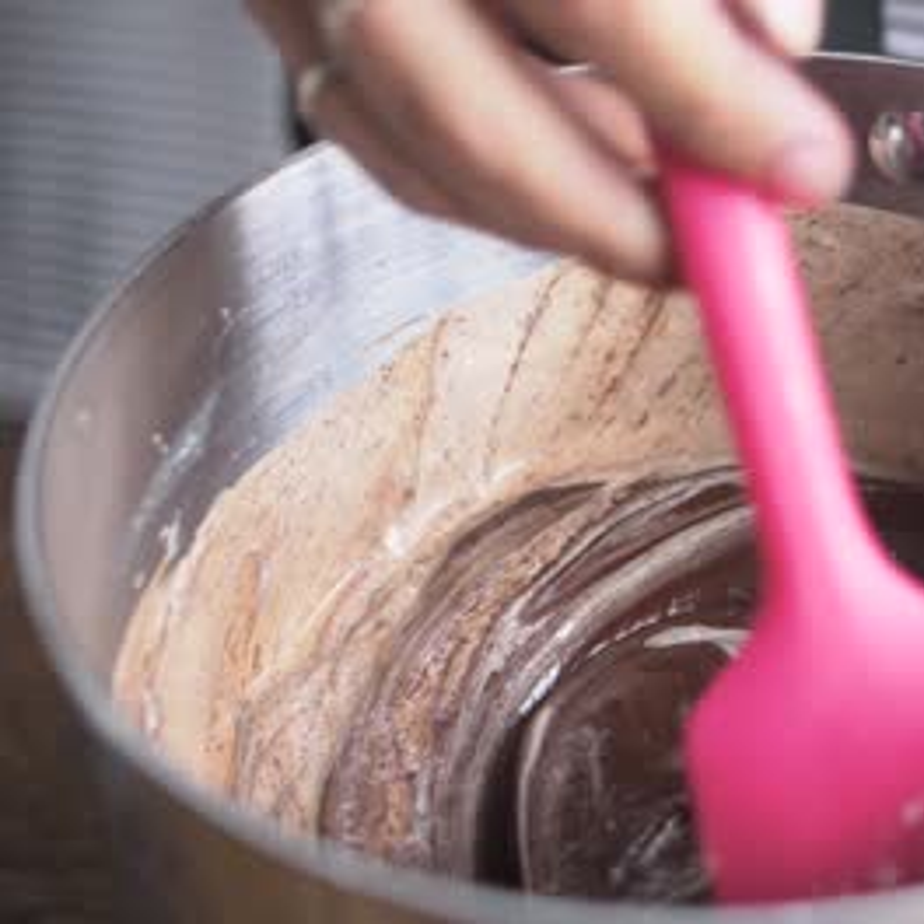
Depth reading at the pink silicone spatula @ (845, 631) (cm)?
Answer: About 44.7 cm.
